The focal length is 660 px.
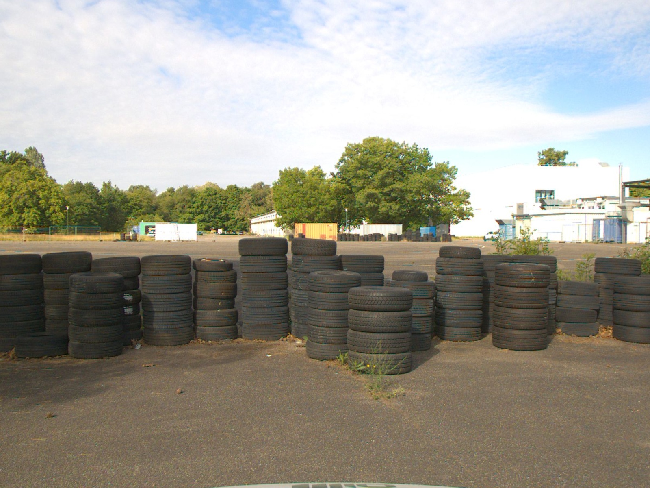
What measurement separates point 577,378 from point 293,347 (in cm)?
329

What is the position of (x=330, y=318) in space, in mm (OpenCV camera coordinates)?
(54, 793, 7330)

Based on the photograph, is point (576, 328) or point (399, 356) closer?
point (399, 356)

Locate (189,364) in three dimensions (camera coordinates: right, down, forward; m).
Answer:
(-1.51, 1.28, 7.27)

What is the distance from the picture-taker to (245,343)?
8618mm

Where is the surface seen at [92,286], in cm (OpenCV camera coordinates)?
(-267, 47, 748)

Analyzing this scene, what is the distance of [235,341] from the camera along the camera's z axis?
8694mm

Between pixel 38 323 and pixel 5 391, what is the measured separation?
85.0 inches

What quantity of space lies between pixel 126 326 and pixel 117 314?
606 millimetres

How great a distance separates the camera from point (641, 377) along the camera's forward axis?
22.3ft

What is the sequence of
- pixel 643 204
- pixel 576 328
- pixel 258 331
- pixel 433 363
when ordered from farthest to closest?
pixel 643 204 > pixel 576 328 > pixel 258 331 > pixel 433 363

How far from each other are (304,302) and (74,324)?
2917 millimetres

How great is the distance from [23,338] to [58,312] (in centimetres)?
59

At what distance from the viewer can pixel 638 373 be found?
23.2 feet

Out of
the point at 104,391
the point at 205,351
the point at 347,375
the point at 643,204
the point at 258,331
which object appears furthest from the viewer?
the point at 643,204

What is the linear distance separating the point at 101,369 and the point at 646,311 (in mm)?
7186

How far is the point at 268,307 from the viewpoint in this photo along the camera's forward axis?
8667 millimetres

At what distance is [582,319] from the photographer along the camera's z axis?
9.60 metres

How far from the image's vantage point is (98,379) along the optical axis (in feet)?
21.5

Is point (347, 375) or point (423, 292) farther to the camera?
point (423, 292)

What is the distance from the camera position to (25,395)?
592cm

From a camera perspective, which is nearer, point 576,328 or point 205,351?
point 205,351

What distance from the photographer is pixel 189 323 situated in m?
8.51
